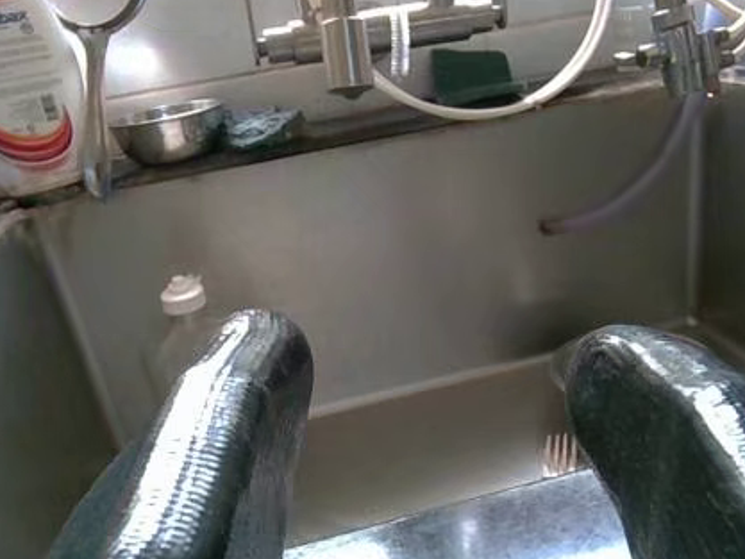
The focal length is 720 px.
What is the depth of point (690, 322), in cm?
63.8
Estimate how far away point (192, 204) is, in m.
0.518
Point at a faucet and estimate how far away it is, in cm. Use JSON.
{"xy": [340, 36], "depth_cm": 33.4}
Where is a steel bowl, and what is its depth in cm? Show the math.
Pixel: (181, 131)
Edges: (119, 143), (225, 124)
Size in pixels = sqrt((225 - 119)^2 + (143 - 124)^2) = 108 px
Real size: about 7.5 cm
Depth = focal length * real size / size in pixels = 720 * 7.5 / 108 = 50.0 cm
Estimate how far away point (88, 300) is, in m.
0.522
